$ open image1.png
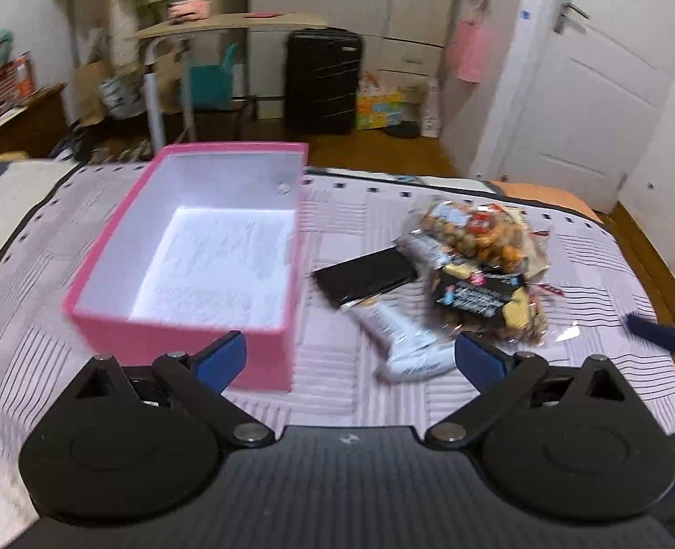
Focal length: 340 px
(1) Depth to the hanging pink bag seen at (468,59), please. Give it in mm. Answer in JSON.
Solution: {"value_mm": 1159}
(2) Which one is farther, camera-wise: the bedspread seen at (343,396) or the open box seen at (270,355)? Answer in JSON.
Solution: {"value": "bedspread"}
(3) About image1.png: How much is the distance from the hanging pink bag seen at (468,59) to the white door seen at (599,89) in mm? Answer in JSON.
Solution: {"value_mm": 632}
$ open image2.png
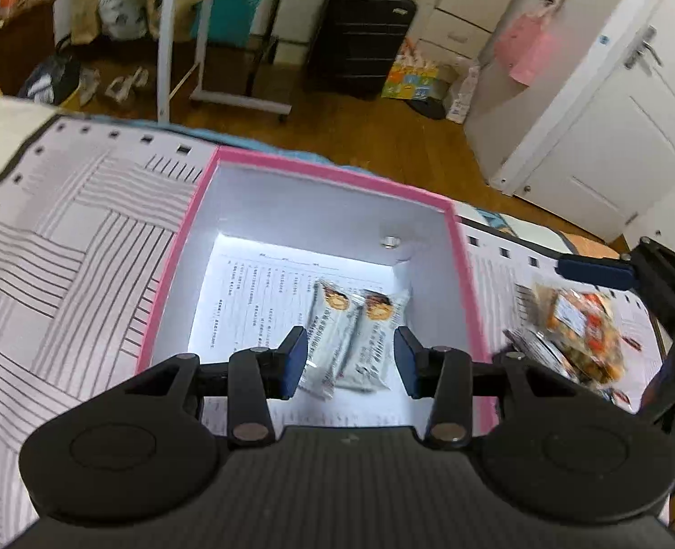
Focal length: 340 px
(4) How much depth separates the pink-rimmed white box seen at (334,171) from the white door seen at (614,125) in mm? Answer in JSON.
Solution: {"value_mm": 680}
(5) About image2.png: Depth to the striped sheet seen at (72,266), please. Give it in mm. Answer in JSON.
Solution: {"value_mm": 247}
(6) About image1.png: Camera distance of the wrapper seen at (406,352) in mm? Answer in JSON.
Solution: {"value_mm": 292}
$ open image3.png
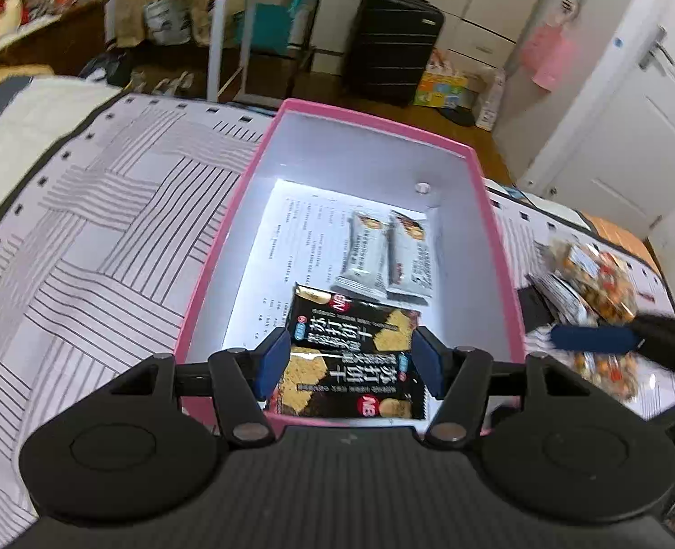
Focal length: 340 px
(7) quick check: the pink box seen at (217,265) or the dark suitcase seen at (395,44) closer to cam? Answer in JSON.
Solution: {"value": "pink box"}
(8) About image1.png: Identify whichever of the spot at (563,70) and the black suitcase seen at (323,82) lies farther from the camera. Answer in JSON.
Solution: {"value": "black suitcase seen at (323,82)"}
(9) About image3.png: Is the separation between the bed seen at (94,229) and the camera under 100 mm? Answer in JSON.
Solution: {"value": false}
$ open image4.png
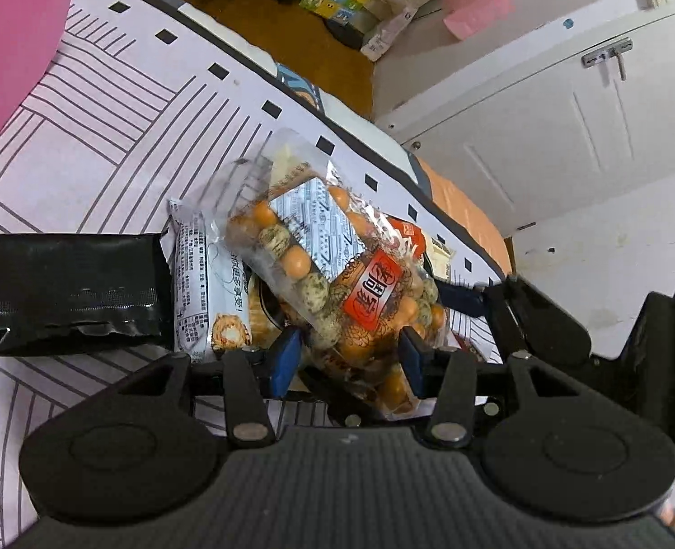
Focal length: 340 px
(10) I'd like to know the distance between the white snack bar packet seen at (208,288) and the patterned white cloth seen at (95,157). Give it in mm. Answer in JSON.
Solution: {"value_mm": 106}
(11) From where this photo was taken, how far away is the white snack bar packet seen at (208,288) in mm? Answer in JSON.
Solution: {"value_mm": 131}
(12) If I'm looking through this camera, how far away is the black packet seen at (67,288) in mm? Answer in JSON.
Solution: {"value_mm": 111}
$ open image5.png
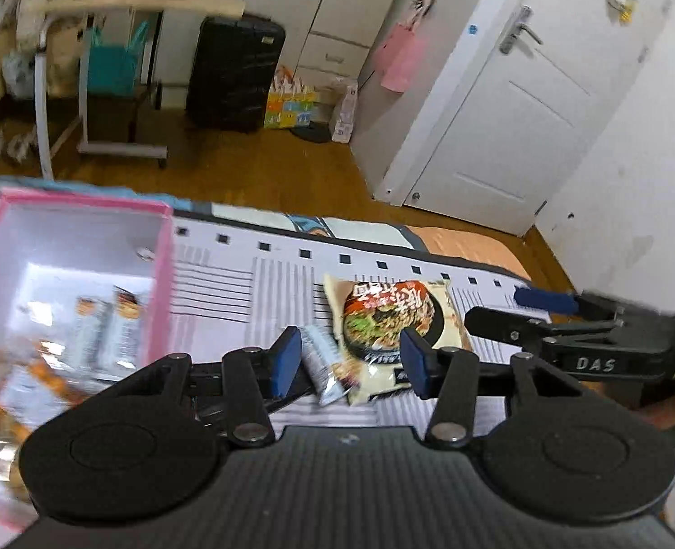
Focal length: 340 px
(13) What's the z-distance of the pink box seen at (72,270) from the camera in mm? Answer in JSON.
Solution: {"value_mm": 299}
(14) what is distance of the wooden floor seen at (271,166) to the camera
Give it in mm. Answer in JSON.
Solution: {"value_mm": 1328}
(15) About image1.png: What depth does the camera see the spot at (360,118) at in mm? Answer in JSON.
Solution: {"value_mm": 1627}
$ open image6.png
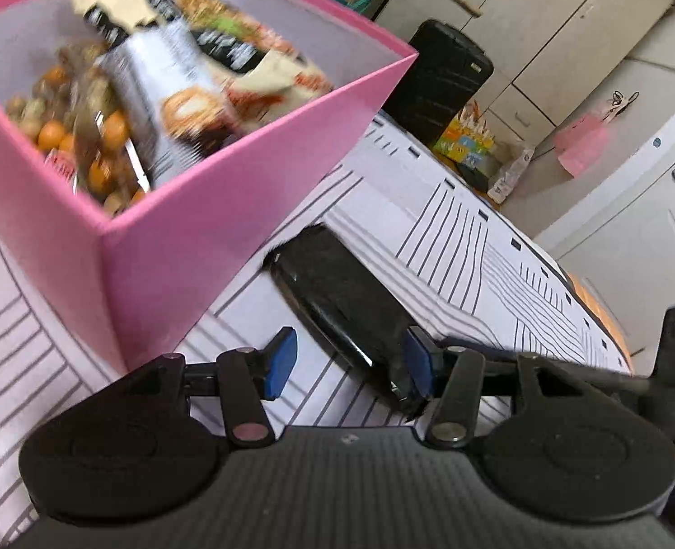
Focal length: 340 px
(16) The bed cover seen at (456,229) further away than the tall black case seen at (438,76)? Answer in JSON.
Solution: {"value": false}
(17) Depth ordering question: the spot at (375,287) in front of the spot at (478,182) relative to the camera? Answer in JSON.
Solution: {"value": true}
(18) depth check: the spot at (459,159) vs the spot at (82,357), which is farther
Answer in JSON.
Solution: {"value": "spot at (459,159)"}
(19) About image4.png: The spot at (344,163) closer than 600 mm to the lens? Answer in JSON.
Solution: {"value": true}
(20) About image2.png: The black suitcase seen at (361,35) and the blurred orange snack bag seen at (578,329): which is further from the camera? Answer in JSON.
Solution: {"value": "black suitcase"}
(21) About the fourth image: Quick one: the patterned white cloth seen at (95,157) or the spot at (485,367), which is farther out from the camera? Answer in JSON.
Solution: {"value": "patterned white cloth seen at (95,157)"}
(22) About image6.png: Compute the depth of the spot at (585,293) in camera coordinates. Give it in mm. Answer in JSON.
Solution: {"value_mm": 439}
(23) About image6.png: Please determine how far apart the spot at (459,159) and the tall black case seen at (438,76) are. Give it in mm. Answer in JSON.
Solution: {"value_mm": 477}
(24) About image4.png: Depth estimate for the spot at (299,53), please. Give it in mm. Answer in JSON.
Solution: {"value_mm": 1005}
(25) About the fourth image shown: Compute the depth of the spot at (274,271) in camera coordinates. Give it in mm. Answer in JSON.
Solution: {"value_mm": 139}
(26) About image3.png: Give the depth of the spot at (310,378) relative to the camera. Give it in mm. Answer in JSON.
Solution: {"value_mm": 240}
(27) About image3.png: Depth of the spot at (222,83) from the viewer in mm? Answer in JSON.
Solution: {"value_mm": 1028}
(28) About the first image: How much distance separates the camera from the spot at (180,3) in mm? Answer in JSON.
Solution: {"value_mm": 730}
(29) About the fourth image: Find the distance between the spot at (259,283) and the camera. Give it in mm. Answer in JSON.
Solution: {"value_mm": 148}
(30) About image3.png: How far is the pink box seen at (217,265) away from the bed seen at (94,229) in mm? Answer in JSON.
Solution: {"value_mm": 196}
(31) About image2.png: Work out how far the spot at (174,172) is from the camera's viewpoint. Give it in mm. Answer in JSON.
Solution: {"value_mm": 336}
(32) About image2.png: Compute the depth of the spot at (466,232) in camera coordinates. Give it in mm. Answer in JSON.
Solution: {"value_mm": 425}
